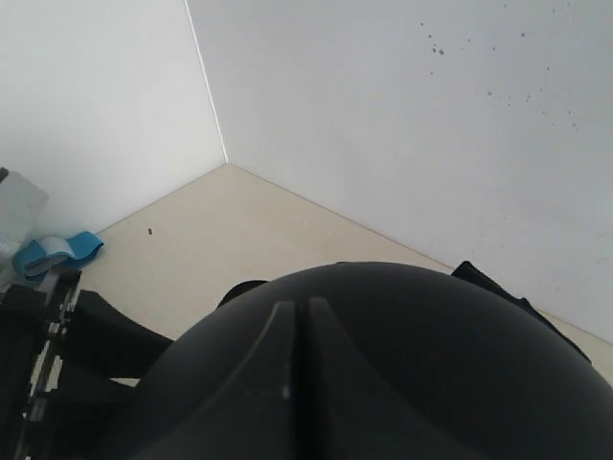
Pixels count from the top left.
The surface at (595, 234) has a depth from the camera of five hundred eleven millimetres.
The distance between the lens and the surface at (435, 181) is six hundred eight millimetres.
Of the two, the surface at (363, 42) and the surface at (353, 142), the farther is the surface at (353, 142).
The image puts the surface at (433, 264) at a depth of six hundred seventy-one millimetres.
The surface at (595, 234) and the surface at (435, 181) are one hundred eighty-four millimetres apart.
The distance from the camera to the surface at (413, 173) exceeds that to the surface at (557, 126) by one hundred forty-nine millimetres.
